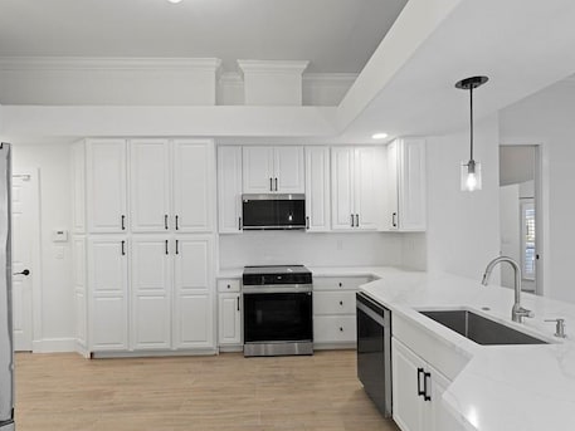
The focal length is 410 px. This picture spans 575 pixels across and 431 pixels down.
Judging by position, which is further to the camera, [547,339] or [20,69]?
[20,69]

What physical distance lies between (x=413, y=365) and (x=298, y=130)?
2.75 meters

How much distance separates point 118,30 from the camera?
149 inches

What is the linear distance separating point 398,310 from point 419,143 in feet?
8.32

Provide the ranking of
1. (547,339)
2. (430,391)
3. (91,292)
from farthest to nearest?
(91,292) → (430,391) → (547,339)

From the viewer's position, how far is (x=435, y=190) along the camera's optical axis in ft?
14.7

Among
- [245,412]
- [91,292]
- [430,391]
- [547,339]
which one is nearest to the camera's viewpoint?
[547,339]

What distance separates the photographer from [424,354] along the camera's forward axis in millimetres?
2134

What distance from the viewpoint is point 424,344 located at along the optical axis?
2.13 meters

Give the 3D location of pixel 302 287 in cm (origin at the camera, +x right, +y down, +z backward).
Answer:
(16, 77, -436)

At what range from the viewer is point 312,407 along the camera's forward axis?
3037mm

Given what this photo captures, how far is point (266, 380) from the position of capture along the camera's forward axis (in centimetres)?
362

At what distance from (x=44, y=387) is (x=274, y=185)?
2.99 metres

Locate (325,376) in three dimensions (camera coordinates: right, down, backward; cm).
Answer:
(34, 146, -369)

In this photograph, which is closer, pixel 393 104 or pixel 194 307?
pixel 393 104

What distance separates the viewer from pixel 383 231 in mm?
5030

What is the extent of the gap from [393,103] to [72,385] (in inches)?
143

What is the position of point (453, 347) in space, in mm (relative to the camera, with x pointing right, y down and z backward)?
(708, 566, -1763)

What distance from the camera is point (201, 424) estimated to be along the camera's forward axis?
2.81 metres

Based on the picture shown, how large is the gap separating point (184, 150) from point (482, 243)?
11.0 feet

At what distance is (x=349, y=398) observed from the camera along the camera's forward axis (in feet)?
10.4

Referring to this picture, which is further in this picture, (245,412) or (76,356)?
(76,356)

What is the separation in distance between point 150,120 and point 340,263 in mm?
2754
